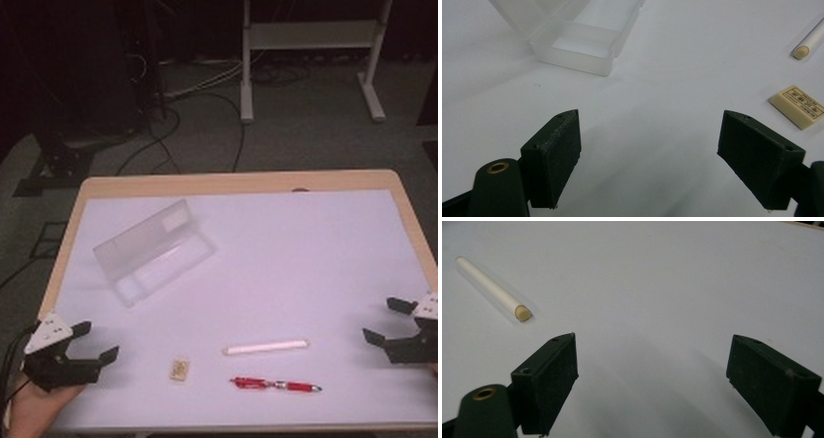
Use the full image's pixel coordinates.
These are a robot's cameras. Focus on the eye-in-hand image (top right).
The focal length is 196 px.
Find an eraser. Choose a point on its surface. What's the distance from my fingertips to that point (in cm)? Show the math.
Where the fingertips would meet: at (649, 121), depth: about 11.4 cm
Eraser: at (798, 107), depth: about 15.1 cm
Forward = object depth - fingertip depth = 15.1 - 11.4 = 3.7 cm
Right of the fingertips: about 11.9 cm
Down from the fingertips: about -0.9 cm
Distance = sqrt(forward^2 + right^2 + down^2) = sqrt(3.7^2 + 11.9^2 + (-0.9)^2) = 12.5 cm
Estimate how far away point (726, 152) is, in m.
0.093
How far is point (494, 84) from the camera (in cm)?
16.7
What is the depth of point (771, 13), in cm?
26.5
